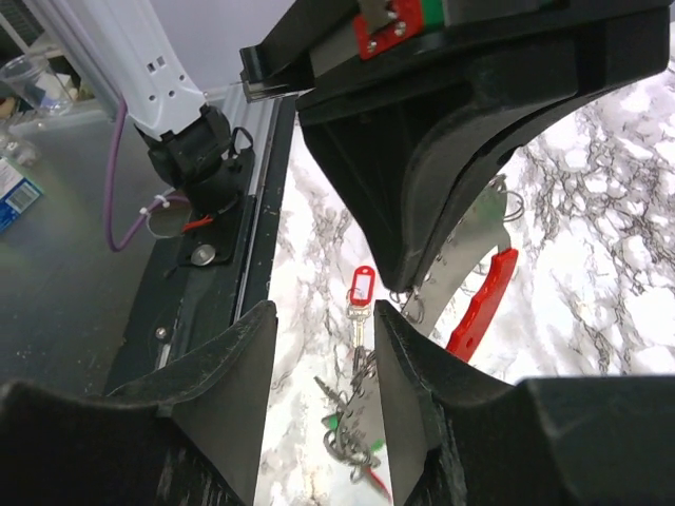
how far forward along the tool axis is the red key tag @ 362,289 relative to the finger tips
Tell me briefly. Roughly 16.7 centimetres.
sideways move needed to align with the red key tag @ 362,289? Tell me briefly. About 3.0 centimetres to the right.
